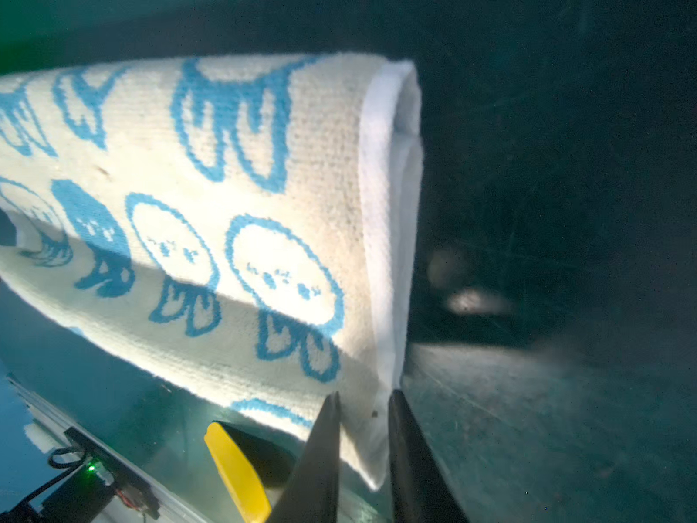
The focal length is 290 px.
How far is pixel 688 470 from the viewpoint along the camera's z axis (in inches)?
3.27

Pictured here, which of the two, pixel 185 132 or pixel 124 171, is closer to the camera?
pixel 185 132

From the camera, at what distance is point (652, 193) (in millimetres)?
61

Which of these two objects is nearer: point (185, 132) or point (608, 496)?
point (185, 132)

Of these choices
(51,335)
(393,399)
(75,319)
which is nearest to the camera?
(393,399)

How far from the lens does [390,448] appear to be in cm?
8.3

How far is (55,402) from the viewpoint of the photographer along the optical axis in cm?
46.7

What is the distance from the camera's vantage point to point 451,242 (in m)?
0.086

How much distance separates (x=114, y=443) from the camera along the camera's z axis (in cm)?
40.4

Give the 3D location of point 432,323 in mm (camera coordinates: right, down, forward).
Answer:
(29, 19, 101)

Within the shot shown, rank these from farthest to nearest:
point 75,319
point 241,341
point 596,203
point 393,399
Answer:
point 75,319, point 241,341, point 393,399, point 596,203

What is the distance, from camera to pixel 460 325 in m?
0.097

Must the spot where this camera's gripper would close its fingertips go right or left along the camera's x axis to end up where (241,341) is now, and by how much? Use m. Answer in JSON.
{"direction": "left", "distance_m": 0.043}

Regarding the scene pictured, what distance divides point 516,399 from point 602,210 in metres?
0.064

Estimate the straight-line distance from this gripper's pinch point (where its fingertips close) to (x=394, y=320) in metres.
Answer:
0.035

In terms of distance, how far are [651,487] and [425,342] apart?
7.7 centimetres

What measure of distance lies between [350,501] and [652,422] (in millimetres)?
156

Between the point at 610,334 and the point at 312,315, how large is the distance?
8.6 centimetres

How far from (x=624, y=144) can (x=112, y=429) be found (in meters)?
0.513

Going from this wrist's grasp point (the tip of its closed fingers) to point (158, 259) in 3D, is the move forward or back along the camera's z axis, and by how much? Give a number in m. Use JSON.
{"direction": "forward", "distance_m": 0.034}

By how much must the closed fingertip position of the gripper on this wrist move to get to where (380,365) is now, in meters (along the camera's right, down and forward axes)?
(0.008, -0.015, -0.006)

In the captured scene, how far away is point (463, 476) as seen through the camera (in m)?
0.127

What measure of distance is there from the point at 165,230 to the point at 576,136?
13.2 cm

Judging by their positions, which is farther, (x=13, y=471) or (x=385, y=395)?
(x=13, y=471)

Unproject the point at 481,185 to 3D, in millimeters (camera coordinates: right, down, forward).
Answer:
(35, -19, 76)

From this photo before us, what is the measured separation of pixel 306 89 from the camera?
0.200 ft

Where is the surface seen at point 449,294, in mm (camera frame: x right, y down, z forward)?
(33, 10, 94)
